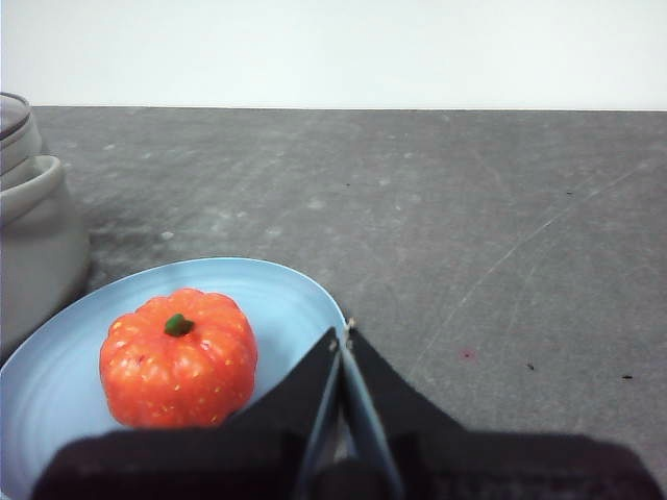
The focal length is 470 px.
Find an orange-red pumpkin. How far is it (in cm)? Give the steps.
Location: (178, 359)
Opposite edges: (99, 357), (256, 357)
Apparent size = 256 - 99 = 157 px
Actual size: about 7.8 cm
Distance from the camera = focal length * actual size / apparent size = 470 * 7.8 / 157 = 23.4 cm
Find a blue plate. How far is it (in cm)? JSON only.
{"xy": [293, 302], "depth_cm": 33.3}
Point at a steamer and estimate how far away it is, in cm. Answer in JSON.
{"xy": [31, 240], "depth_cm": 28.6}
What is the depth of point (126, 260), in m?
0.410
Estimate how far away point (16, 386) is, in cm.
27.2
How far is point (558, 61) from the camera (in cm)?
65.8
